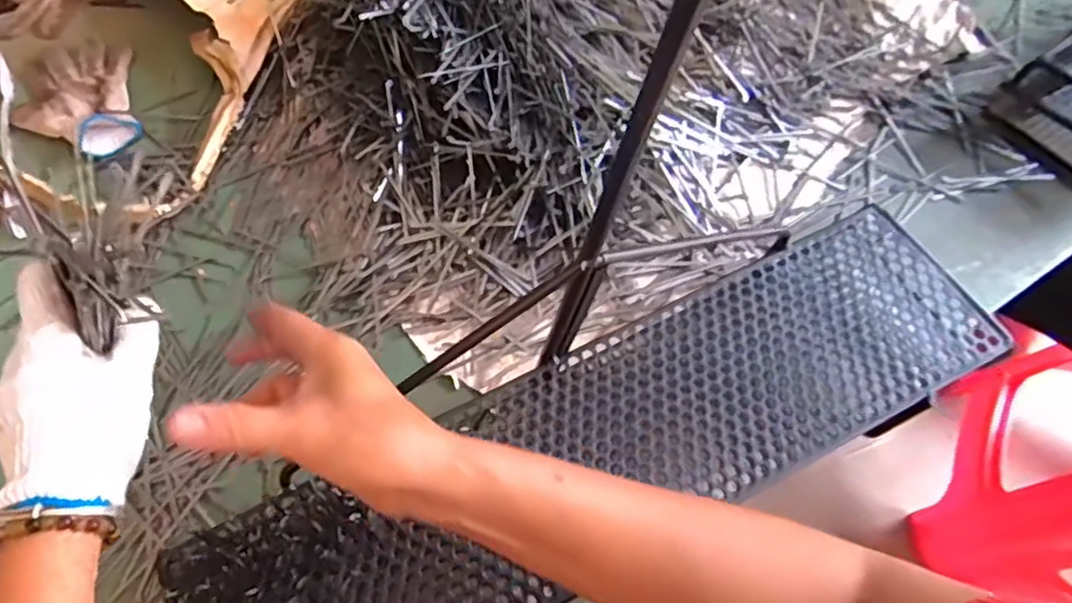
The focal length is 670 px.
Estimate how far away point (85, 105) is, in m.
0.733
